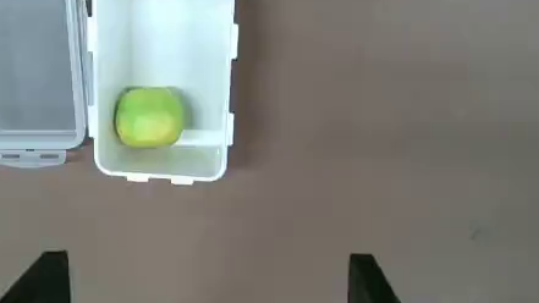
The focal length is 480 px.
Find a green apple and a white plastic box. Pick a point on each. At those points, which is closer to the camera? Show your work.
Green apple: at (149, 116), depth ≈ 54.0 cm
White plastic box: at (164, 45), depth ≈ 60.2 cm
Comparison: 54.0 < 60.2
Answer: green apple
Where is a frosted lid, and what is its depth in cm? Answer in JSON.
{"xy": [27, 62], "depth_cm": 61.6}
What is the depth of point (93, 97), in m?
0.528
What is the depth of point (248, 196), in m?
0.644
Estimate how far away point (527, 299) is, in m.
0.658
